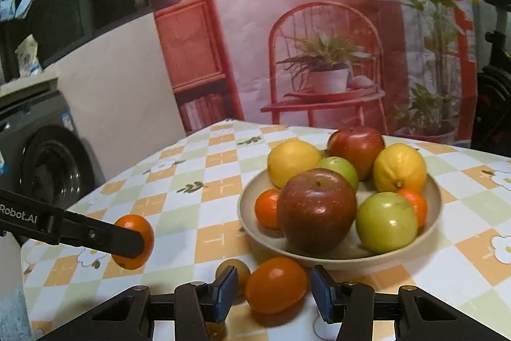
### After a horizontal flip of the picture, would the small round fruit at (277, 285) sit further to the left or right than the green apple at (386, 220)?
Right

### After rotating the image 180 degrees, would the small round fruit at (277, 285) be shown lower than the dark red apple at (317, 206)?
No

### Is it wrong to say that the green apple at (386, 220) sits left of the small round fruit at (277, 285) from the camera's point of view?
Yes

